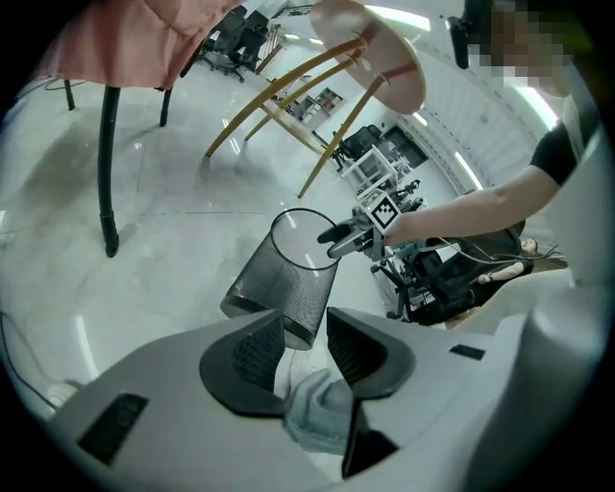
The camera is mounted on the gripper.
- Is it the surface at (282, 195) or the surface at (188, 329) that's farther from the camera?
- the surface at (282, 195)
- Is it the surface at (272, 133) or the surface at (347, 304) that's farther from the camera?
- the surface at (272, 133)
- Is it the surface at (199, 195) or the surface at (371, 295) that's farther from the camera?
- the surface at (371, 295)
